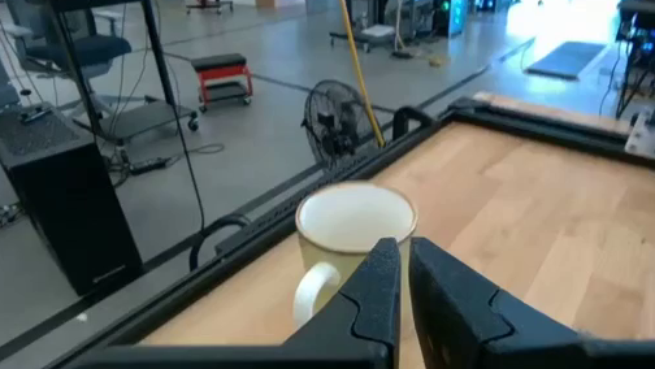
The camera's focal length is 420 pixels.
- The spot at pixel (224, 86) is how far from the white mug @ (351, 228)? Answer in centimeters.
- It's about 358 cm.
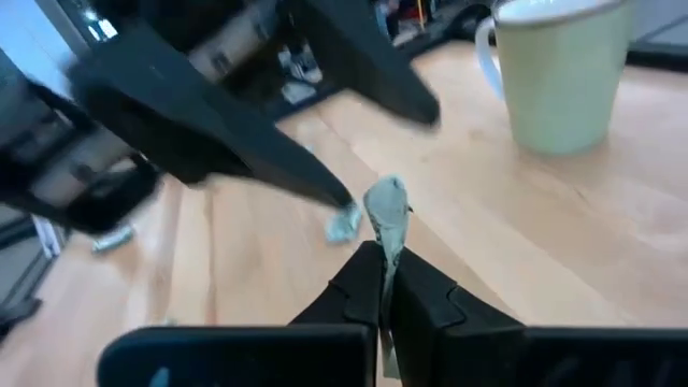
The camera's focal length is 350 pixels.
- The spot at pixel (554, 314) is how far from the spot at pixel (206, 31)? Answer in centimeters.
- It's about 22 cm.
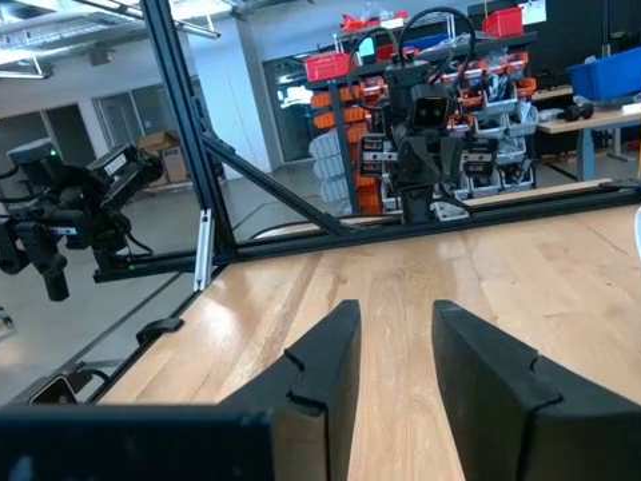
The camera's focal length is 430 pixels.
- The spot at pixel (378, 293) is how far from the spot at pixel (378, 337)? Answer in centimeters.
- It's about 11 cm.
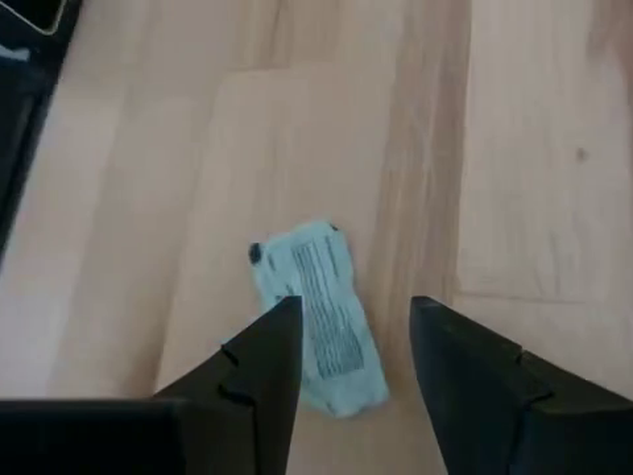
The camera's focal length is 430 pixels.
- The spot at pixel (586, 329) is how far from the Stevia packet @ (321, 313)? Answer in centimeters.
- It's about 7 cm.
